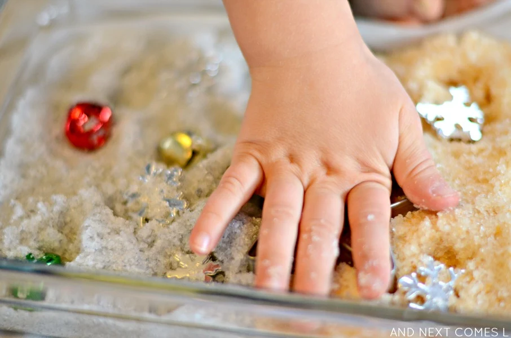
> I need to know which is nearer the camera, the silver glitter snowflake at <430, 288> or the silver snowflake ornament at <455, 116>.
The silver glitter snowflake.
> The point at <371, 280> and the red jingle bell at <88, 125>: which one is nearer to the camera?
The point at <371, 280>.
> Seen from the camera, which is farther off, the point at <343, 238> or the point at <461, 39>?
The point at <461, 39>.
> How far apart, point to point, are the gold jingle bell at <183, 149> and the red jingle bell at <88, 125> in cm?
4.1 cm.
> So is the gold jingle bell at <183, 149> further from the camera than 40 cm, would you say? True or false?
False.
